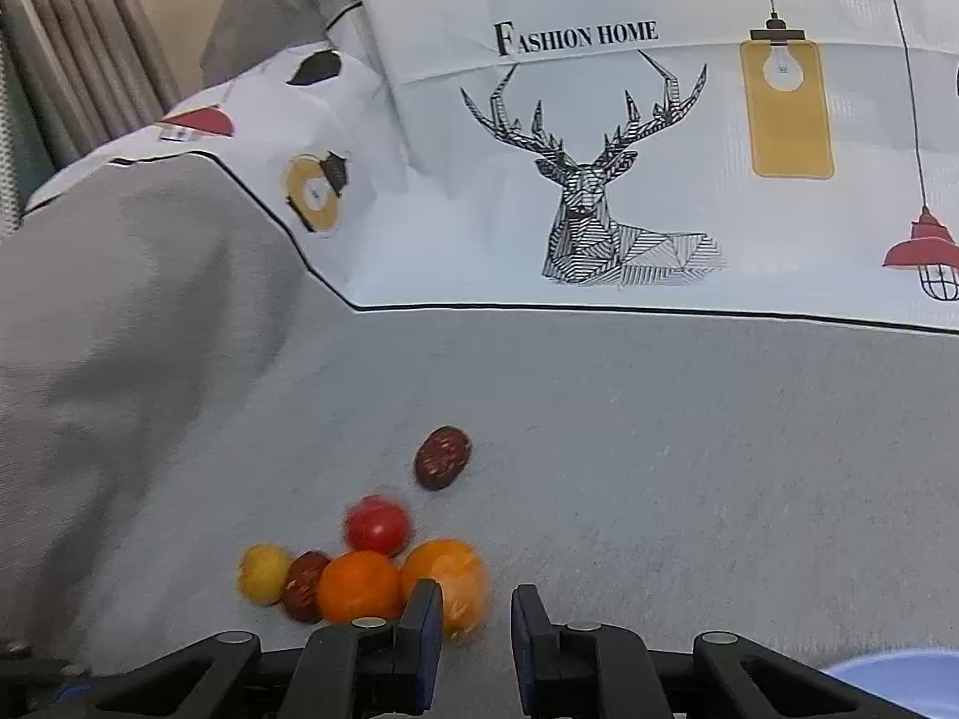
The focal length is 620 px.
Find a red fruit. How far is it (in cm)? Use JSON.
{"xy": [375, 524], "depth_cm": 26.8}
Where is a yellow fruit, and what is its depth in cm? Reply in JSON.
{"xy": [260, 579], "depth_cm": 26.5}
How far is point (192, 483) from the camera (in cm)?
34.2
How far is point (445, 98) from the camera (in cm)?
45.0
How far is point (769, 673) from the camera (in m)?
0.09
